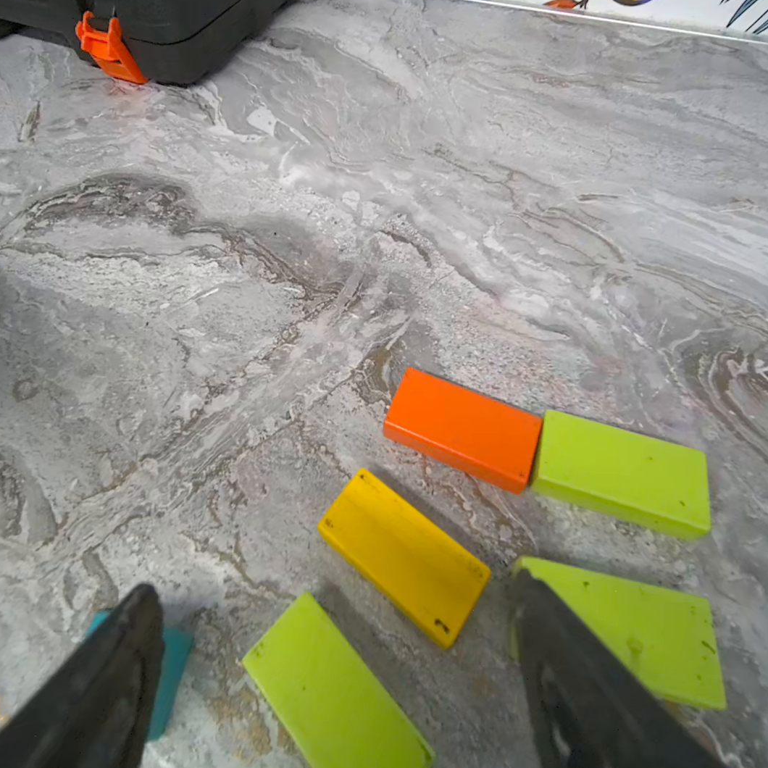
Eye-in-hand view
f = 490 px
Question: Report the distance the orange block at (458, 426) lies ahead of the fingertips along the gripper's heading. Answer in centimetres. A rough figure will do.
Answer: 10 cm.

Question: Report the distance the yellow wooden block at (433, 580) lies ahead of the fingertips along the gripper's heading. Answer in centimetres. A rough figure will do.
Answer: 6 cm.

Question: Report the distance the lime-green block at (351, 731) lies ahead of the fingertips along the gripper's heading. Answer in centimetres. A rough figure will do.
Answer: 2 cm.

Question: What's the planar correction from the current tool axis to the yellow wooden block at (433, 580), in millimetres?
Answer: 32 mm to the right, 64 mm down.

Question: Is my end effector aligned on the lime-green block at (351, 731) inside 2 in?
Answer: Nope.

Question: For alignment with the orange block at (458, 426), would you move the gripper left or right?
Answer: Right.

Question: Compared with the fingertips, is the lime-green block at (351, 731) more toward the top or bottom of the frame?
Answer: Bottom.

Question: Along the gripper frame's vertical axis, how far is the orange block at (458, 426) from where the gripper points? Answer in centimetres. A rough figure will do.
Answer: 4 cm down.

